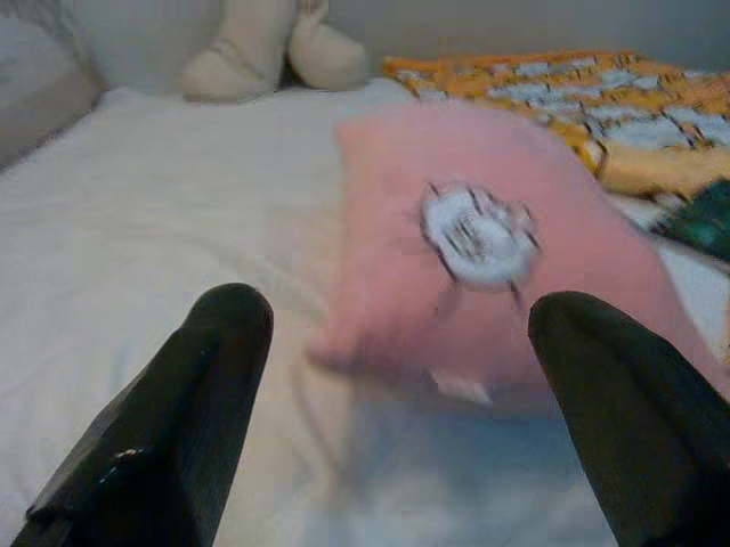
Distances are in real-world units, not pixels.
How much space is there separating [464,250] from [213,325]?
0.20 metres

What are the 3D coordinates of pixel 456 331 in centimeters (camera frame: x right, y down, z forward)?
(4.7, 3.0, 24.6)

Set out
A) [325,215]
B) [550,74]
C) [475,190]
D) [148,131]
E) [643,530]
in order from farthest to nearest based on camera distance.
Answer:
1. [550,74]
2. [148,131]
3. [325,215]
4. [475,190]
5. [643,530]

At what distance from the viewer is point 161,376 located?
0.07 metres

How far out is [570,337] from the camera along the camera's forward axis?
91 millimetres

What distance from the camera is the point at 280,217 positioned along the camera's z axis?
1.928ft

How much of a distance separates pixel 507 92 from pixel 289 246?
2.538 feet

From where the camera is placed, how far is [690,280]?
0.45 metres

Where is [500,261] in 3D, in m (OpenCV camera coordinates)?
(0.075, -0.007, 0.264)

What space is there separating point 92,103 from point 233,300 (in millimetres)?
1253

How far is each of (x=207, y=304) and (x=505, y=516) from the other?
0.29 m

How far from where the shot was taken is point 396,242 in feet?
0.90

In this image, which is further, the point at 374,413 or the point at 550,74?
the point at 550,74

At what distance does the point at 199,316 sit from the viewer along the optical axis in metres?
0.08

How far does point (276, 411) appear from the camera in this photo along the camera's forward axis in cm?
33.5

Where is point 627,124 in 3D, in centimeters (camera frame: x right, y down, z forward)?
(47.3, -27.3, 84.0)

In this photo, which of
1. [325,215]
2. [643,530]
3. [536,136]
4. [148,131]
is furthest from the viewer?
[148,131]

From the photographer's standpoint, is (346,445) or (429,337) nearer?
(429,337)

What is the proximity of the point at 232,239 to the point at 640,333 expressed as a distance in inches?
19.79

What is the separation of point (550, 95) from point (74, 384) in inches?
41.04

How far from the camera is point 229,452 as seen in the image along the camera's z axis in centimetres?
7.7

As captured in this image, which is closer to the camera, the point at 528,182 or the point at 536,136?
the point at 528,182

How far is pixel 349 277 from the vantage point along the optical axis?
0.28 m
